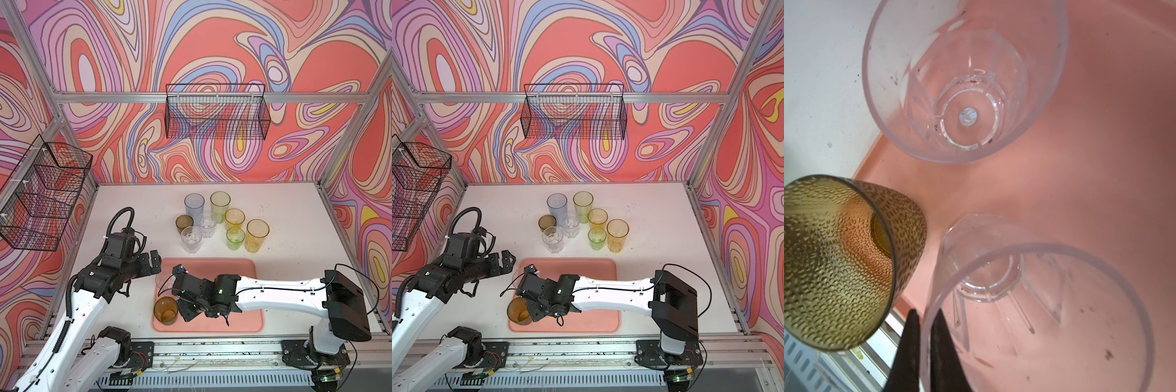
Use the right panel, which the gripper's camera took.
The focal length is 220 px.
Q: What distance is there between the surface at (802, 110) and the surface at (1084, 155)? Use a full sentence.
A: The real-world distance between the surface at (802, 110) and the surface at (1084, 155) is approximately 25.2 cm.
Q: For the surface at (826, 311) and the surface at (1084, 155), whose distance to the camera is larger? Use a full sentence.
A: As for the surface at (826, 311) and the surface at (1084, 155), the farther away is the surface at (1084, 155).
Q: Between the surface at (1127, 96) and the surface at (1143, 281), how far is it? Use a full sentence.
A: The real-world distance between the surface at (1143, 281) and the surface at (1127, 96) is approximately 11.6 cm.
